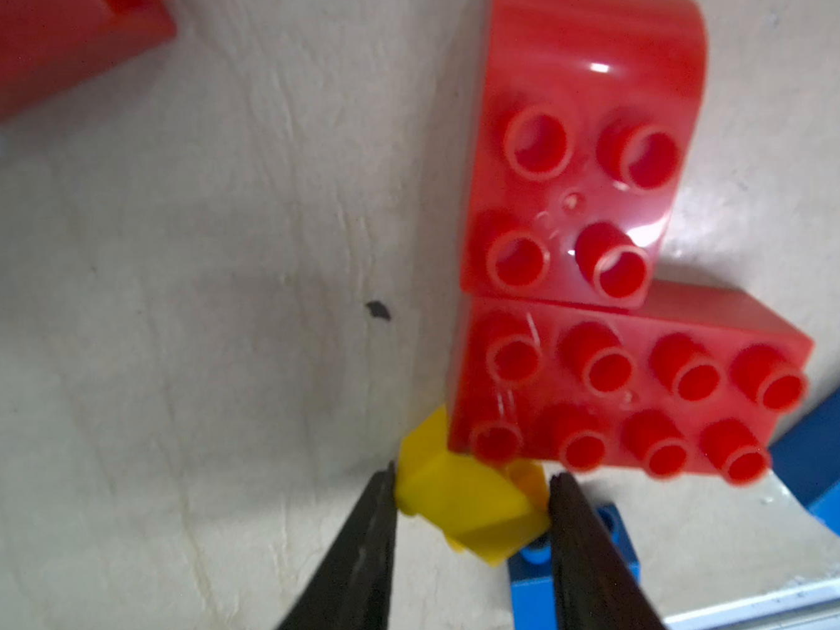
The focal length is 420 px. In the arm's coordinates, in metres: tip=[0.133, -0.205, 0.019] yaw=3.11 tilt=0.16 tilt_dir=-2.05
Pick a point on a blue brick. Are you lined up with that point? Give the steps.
Blue brick: at (531, 585)
Spot straight below the gripper: (475, 503)
Error right in the picture ≈ 0.014 m
Error up in the picture ≈ -0.021 m
Picture right, in the arm's axes = (cos(yaw), sin(yaw)) = (cos(3.11), sin(3.11)) = (-1.000, 0.032)
Picture up, in the arm's axes = (-sin(yaw), cos(yaw)) = (-0.032, -1.000)
Move = error right * picture right + error up * picture up = 0.014 * (-1.000, 0.032) + (-0.021) * (-0.032, -1.000) = (-0.013, 0.021) m
Goal = tip + move = (0.133, -0.205) + (-0.013, 0.021) = (0.120, -0.184) m
Length of the move = sqrt((-0.013)^2 + 0.021^2) = 0.025 m
Lined up (within 0.02 m)? 0.025 >= 0.02, so no
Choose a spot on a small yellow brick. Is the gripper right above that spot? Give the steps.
Small yellow brick: at (470, 511)
Spot straight below the gripper: (475, 503)
Error right in the picture ≈ -0.001 m
Error up in the picture ≈ 0.008 m
Picture right, in the arm's axes = (cos(yaw), sin(yaw)) = (cos(3.11), sin(3.11)) = (-1.000, 0.032)
Picture up, in the arm's axes = (-sin(yaw), cos(yaw)) = (-0.032, -1.000)
Move = error right * picture right + error up * picture up = -0.001 * (-1.000, 0.032) + 0.008 * (-0.032, -1.000) = (0.001, -0.008) m
Goal = tip + move = (0.133, -0.205) + (0.001, -0.008) = (0.134, -0.213) m
Length of the move = sqrt(0.001^2 + (-0.008)^2) = 0.008 m
Lined up (within 0.02 m)? 0.008 < 0.02, so yes
